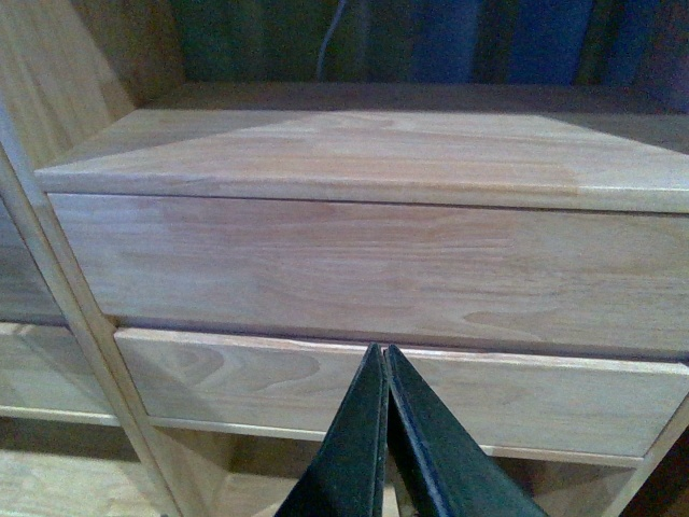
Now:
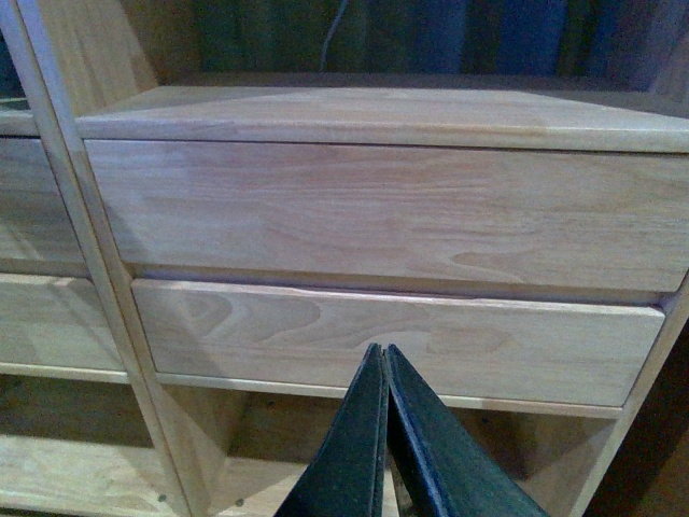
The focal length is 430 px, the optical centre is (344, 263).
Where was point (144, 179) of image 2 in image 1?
[119, 234]
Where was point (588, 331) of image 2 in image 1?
[611, 387]
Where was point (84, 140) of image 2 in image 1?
[47, 194]
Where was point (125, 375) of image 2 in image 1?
[115, 418]
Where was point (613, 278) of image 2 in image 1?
[643, 338]
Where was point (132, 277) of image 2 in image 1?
[115, 329]
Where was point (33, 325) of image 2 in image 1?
[13, 371]
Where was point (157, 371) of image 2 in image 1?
[149, 414]
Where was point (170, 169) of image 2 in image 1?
[147, 225]
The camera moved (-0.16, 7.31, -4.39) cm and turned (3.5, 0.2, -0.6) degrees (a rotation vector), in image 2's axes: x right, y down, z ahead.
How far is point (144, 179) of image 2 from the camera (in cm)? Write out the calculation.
Match in image 1: (119, 234)
Lens distortion: small
Corrected for the turn = (119, 234) rotated by (-3.5, -0.2, 0.6) degrees = (118, 258)
Disparity in y = 258 - 179 = 79 px
Pixels from centre = 258 - 263 = -5 px
Depth = (focal length * move down - pixels from centre * move ahead) / disparity = (430 * 7.31 - (-5) * (-4.39)) / 79 = (3143.3 - 21.95) / 79 = 3121.35 / 79 = 39.5 cm
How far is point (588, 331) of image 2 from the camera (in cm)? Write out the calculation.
Match in image 1: (611, 387)
Lens distortion: small
Corrected for the turn = (611, 387) rotated by (-3.5, -0.2, 0.6) degrees = (613, 419)
Disparity in y = 419 - 331 = 88 px
Pixels from centre = 419 - 263 = 156 px
Depth = (focal length * move down - pixels from centre * move ahead) / disparity = (430 * 7.31 - 156 * (-4.39)) / 88 = (3143.3 - (-684.84)) / 88 = 3828.14 / 88 = 43.5 cm
